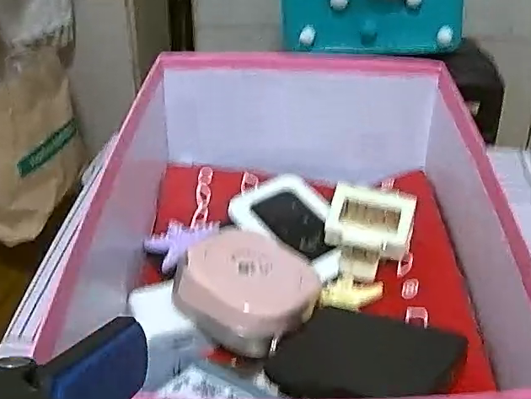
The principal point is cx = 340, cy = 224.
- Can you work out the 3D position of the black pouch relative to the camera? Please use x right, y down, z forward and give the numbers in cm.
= (1.4, 9.1, 29.8)
